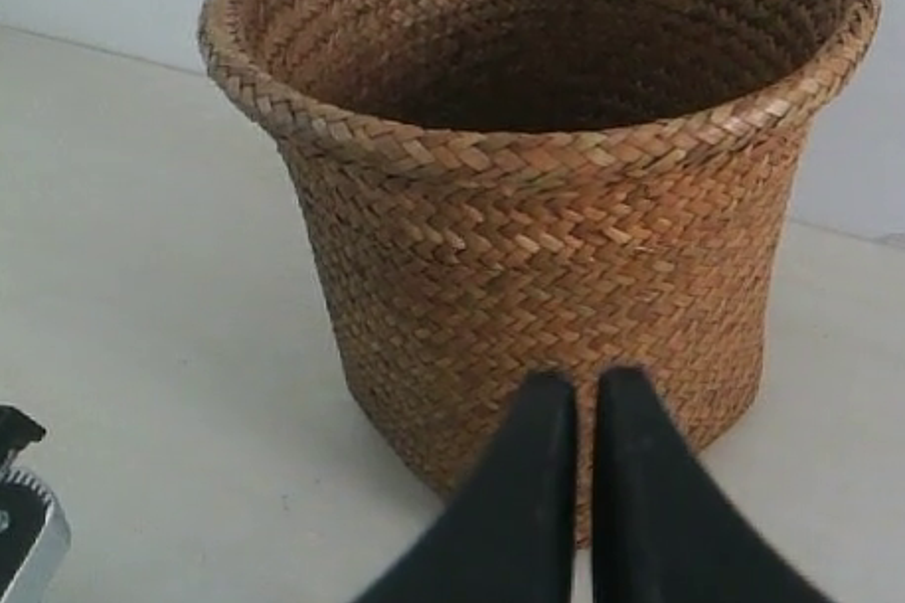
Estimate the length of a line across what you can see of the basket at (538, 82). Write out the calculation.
Real span: about 23.2 cm
Edge pixels: (207, 64), (773, 249)
Span in pixels = sqrt((773 - 207)^2 + (249 - 64)^2) = 595 px
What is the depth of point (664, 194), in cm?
32.8
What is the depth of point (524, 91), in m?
0.57
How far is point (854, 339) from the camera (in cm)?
55.0
